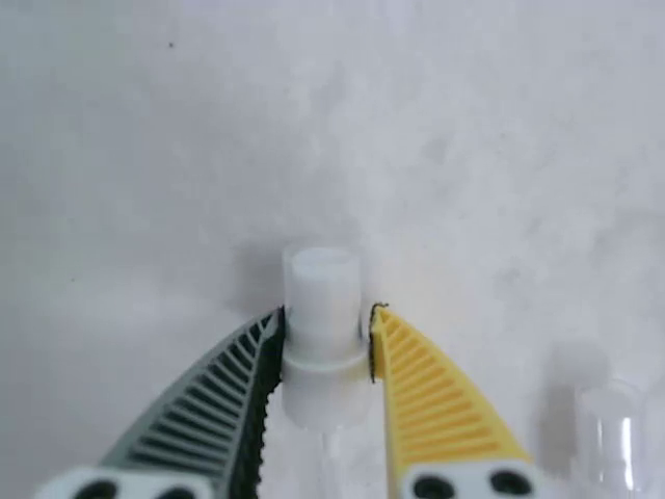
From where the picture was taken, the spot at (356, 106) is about 11.6 centimeters away.
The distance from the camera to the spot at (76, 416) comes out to 14.7 centimeters.
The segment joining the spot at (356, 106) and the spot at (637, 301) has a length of 9.3 centimeters.
